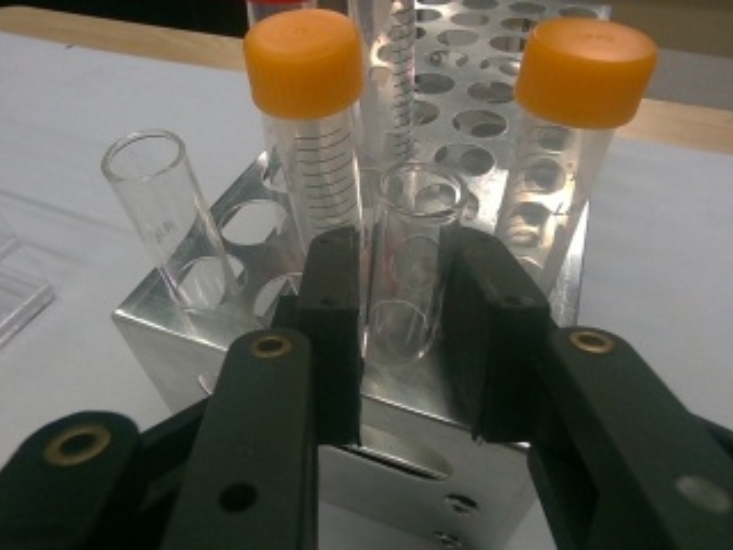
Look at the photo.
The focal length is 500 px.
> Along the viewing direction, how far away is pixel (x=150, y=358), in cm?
About 12.6 centimetres from the camera.
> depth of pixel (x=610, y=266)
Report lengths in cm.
Estimated at 22.7 centimetres.
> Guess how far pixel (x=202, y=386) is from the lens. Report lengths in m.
Looks like 0.127 metres.
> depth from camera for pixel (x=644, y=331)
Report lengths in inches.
Around 7.9 inches.
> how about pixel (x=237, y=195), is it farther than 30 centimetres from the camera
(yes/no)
no
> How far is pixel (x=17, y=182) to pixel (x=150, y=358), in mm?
Close to 218 millimetres.
